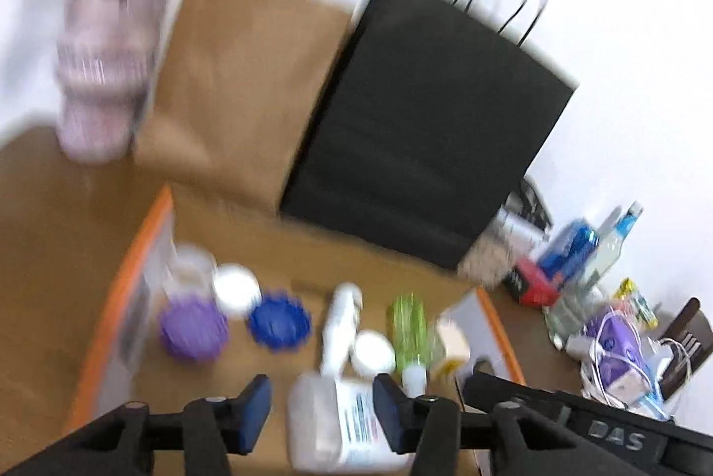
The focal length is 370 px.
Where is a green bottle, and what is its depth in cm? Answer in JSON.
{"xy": [406, 327], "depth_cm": 36.0}
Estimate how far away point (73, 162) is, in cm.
37.2
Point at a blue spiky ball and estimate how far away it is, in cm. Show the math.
Pixel: (280, 322)
Opposite edges: (254, 305), (307, 340)
Span in pixels = sqrt((307 - 254)^2 + (340 - 305)^2) = 64 px
Actual span: about 5.2 cm
Distance = focal length * actual span / span in pixels = 370 * 5.2 / 64 = 30.1 cm
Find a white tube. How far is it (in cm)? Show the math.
Pixel: (339, 327)
Opposite edges: (323, 326), (356, 335)
Span in pixels = sqrt((356 - 323)^2 + (335 - 326)^2) = 34 px
Actual span: about 2.9 cm
Distance = focal length * actual span / span in pixels = 370 * 2.9 / 34 = 31.6 cm
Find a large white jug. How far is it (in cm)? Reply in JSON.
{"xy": [344, 426], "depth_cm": 22.9}
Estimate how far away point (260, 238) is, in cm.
32.6
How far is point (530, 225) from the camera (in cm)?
45.8
